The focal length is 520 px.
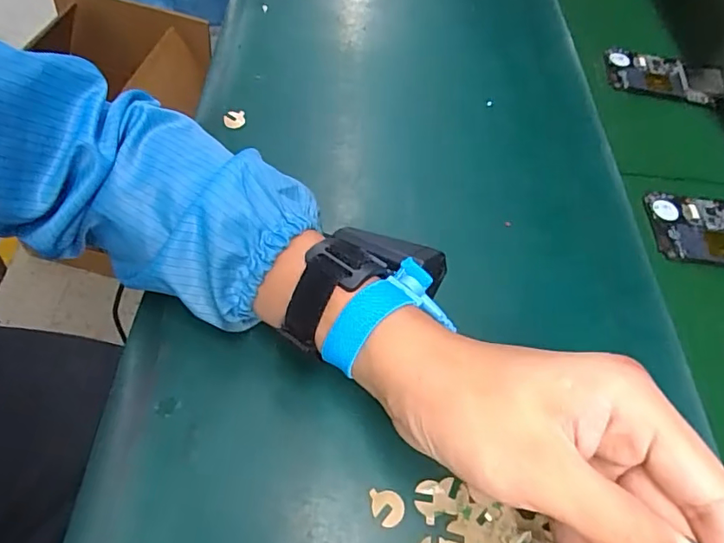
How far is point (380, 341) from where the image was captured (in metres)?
0.245

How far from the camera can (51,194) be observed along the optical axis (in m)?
0.287

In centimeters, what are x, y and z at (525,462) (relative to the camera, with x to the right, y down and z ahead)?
(6.0, 6.9, 20.2)

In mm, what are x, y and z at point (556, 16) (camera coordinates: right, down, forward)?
(198, -261, 514)

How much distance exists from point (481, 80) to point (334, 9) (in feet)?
0.585

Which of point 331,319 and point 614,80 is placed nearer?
point 331,319

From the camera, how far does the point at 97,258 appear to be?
1080mm

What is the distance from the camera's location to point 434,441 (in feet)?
0.726

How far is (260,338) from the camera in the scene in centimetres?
33.0

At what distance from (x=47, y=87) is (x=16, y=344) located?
32.2 centimetres

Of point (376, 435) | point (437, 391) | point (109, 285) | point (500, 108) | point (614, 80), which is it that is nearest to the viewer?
point (437, 391)

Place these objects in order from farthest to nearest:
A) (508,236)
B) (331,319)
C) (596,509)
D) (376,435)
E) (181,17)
(181,17)
(508,236)
(376,435)
(331,319)
(596,509)

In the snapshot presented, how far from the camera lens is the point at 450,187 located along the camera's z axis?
0.411m

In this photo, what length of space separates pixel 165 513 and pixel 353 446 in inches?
4.15

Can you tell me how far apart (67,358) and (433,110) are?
423mm

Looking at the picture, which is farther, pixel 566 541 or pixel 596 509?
pixel 566 541

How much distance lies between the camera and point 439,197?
408 millimetres

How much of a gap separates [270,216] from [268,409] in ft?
0.377

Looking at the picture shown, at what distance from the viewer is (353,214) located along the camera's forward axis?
396 mm

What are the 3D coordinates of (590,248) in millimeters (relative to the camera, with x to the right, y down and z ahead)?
(167, -19, 389)

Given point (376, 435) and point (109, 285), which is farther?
point (109, 285)

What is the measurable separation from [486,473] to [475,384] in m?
0.033

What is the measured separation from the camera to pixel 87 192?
29.4cm
